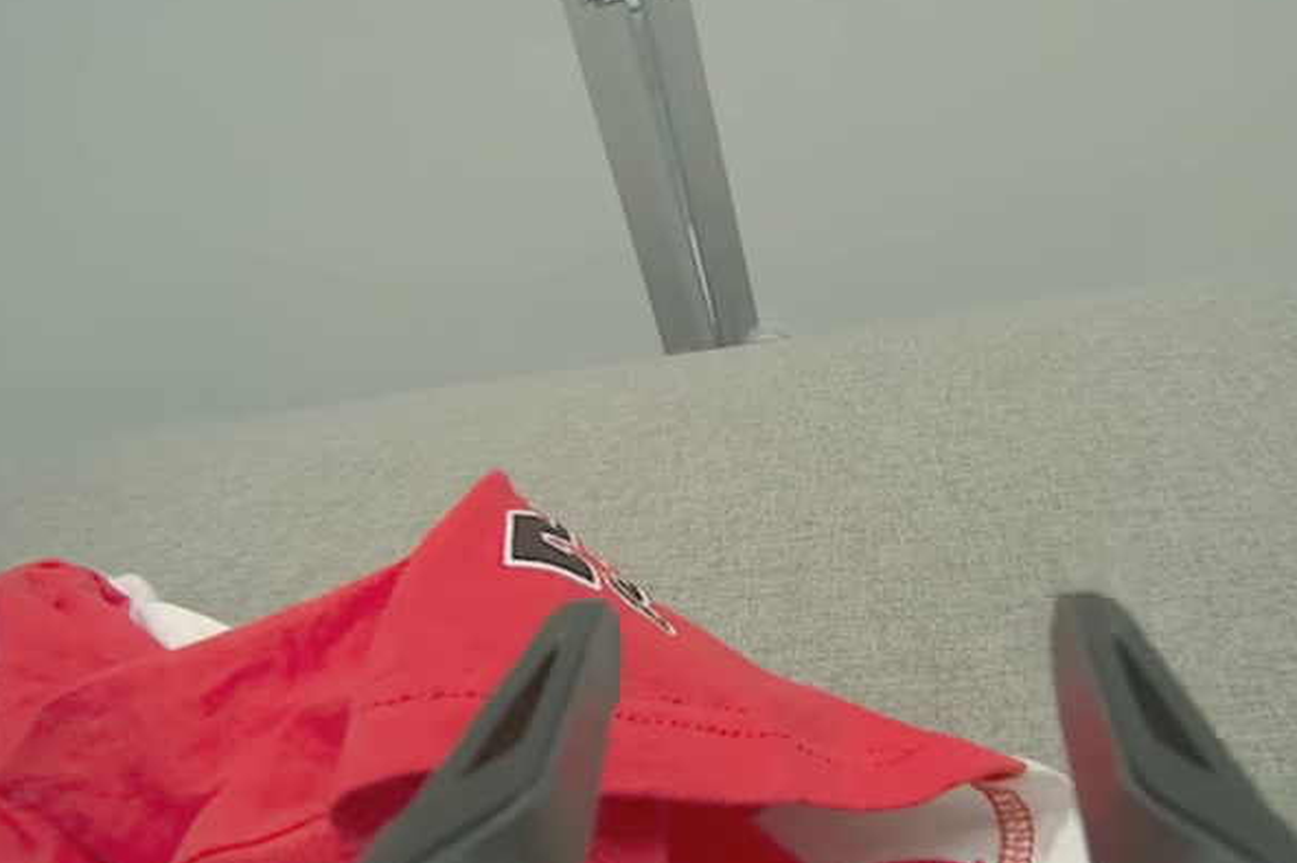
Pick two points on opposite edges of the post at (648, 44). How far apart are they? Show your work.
Actual size ~ 7.8 cm
Edges: (576, 61), (698, 33)
Apparent size = sqrt((698 - 576)**2 + (61 - 33)**2) = 125 px
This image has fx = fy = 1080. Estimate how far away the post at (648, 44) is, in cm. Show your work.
Depth = focal length * actual size / apparent size = 1080 * 7.8 / 125 = 67.4 cm
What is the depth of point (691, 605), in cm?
28.6
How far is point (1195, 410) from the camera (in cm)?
33.0
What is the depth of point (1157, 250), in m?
0.716
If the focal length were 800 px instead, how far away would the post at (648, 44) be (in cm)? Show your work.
Depth = focal length * actual size / apparent size = 800 * 7.8 / 125 = 49.9 cm
